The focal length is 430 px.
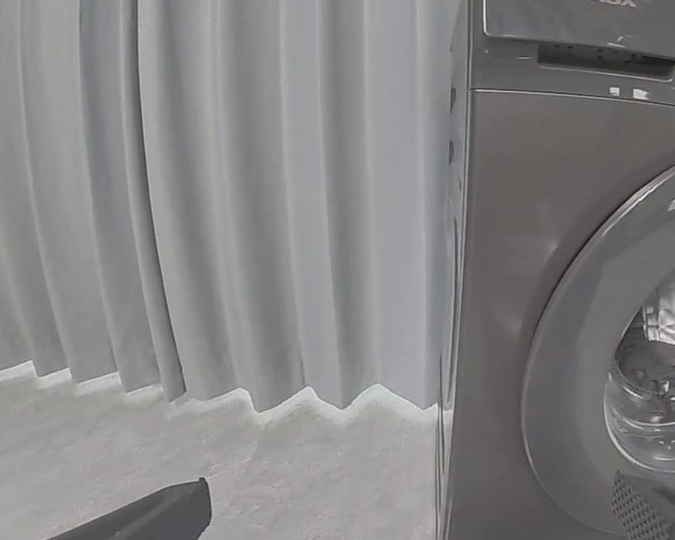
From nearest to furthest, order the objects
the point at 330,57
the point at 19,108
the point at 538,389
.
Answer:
the point at 538,389 → the point at 330,57 → the point at 19,108

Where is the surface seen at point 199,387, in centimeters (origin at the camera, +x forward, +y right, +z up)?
(108.5, -36.2, -30.2)

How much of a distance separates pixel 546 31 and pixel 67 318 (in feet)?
4.14

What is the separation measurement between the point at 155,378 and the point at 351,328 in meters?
0.57

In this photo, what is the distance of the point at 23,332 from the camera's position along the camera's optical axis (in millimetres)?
1151

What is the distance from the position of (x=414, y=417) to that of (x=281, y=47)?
892 mm

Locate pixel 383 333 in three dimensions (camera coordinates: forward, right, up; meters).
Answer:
(0.997, 0.107, -0.150)

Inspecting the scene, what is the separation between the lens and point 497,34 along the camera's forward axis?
0.28 m

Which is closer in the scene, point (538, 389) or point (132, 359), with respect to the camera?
point (538, 389)

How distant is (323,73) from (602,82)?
60.4 centimetres

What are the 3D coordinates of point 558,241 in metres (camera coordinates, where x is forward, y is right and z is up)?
(0.336, 0.188, 0.025)

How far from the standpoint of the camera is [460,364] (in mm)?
398

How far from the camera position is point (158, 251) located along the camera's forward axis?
966 mm

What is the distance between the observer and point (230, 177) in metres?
0.88

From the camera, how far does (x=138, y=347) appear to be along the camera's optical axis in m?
1.09

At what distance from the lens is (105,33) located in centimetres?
82.5

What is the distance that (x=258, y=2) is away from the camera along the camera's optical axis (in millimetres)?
789

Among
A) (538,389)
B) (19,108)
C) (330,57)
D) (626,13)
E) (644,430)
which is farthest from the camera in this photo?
(19,108)

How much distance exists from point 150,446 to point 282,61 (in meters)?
0.91

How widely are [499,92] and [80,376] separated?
1.30m

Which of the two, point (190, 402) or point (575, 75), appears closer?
point (575, 75)

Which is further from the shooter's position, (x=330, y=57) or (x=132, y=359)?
(x=132, y=359)

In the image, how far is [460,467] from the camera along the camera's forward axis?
0.44 m
